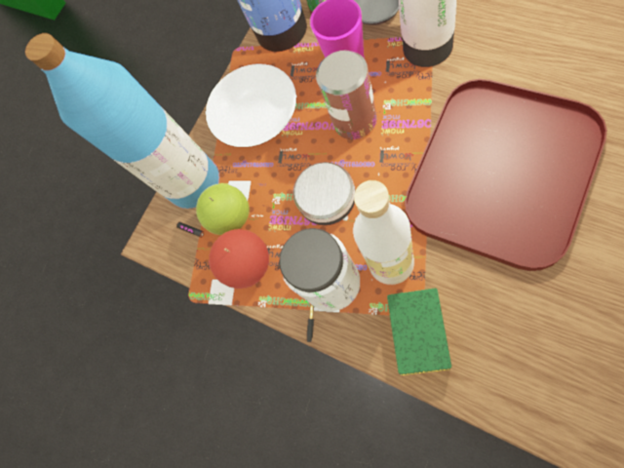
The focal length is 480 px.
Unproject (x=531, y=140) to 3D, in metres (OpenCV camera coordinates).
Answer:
(0.298, -0.126, 0.637)

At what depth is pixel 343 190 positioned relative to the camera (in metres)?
0.64

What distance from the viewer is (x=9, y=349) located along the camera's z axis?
1688 millimetres

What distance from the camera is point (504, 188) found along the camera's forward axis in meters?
0.62

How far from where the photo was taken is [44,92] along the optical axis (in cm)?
203.9

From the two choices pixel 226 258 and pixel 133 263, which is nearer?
pixel 226 258

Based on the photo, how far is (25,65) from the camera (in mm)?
2115

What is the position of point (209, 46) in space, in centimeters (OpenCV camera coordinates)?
(-40.8, -74.6, 191.1)

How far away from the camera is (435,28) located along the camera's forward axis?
638 mm

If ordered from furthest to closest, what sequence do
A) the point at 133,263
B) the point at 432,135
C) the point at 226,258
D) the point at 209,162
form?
the point at 133,263 > the point at 209,162 > the point at 432,135 > the point at 226,258

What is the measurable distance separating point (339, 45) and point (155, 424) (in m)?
1.30

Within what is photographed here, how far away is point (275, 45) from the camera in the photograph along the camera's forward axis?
0.77 meters

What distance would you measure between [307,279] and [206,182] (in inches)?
10.49

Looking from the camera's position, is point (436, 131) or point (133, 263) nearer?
point (436, 131)

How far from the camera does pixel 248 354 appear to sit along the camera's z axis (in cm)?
148.4

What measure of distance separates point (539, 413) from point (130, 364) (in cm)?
135.0

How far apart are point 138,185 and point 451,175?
140.4 centimetres

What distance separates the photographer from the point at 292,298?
2.132 ft

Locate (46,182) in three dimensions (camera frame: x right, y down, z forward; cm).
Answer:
(-102.8, -19.8, 188.3)

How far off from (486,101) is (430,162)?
12.0cm

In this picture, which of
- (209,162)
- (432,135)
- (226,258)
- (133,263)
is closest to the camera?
(226,258)

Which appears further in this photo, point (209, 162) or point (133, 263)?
point (133, 263)

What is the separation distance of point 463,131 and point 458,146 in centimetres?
2.5
